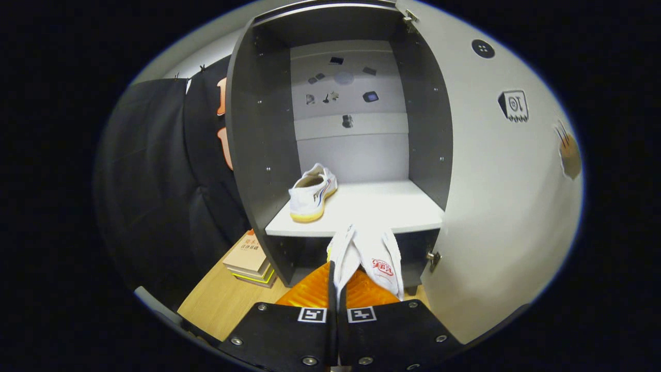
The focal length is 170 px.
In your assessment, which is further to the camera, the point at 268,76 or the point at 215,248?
the point at 215,248

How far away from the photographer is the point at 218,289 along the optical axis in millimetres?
387

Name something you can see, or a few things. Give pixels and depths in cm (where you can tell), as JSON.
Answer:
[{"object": "white shelf", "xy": [382, 206], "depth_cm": 33.2}, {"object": "shoe cabinet", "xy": [257, 128], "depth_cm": 27.5}, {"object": "cabinet door", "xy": [496, 196]}]

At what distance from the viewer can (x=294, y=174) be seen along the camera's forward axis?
1.502 feet

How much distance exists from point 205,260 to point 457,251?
1.184 meters

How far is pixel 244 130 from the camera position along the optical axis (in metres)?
0.234

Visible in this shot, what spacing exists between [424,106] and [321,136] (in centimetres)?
30.5

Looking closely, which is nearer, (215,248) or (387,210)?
(387,210)

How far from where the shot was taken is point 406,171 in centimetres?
49.0

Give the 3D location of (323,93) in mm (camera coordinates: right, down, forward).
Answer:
(-36, -344, 430)

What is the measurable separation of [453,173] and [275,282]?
0.576 meters

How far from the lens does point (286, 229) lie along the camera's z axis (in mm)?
281

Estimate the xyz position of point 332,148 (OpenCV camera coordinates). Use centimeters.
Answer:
(-0.7, -15.1, 48.8)

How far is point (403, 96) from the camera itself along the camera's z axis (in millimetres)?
403

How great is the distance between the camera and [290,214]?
0.305 m

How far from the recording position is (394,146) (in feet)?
1.524

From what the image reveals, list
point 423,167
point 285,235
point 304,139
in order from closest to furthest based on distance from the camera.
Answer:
1. point 285,235
2. point 423,167
3. point 304,139
